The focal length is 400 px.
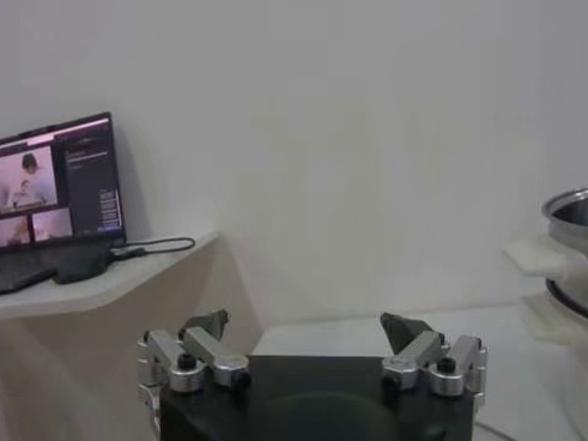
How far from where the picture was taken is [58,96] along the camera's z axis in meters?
0.788

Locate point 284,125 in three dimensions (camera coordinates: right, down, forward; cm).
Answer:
(-1.7, -16.8, 69.8)

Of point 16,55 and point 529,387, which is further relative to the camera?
point 16,55

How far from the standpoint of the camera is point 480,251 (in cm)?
65.9

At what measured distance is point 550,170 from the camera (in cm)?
61.7

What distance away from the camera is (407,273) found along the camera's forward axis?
0.693 metres

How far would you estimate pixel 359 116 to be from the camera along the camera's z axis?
66.7 cm

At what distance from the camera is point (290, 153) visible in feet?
2.310

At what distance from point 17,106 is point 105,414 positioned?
0.701 meters

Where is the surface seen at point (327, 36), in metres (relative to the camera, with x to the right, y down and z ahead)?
(0.056, -0.306, 0.656)

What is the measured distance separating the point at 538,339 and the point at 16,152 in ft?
3.105

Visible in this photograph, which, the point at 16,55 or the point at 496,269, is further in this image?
the point at 16,55

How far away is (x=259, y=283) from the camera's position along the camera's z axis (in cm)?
76.1

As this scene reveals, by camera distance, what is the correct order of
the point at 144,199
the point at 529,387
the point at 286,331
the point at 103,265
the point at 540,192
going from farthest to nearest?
the point at 144,199, the point at 286,331, the point at 540,192, the point at 103,265, the point at 529,387

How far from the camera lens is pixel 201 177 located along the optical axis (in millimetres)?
750

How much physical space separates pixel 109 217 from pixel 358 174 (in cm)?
48.4

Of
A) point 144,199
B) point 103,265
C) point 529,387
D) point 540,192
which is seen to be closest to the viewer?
point 529,387

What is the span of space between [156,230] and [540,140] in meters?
0.700

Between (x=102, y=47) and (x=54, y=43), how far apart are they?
11.0 cm

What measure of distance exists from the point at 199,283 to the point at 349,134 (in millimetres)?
410

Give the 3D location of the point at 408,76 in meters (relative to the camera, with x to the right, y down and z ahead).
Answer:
(0.186, -0.234, 0.639)

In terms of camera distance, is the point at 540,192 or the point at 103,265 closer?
the point at 103,265

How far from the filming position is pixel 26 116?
31.94 inches
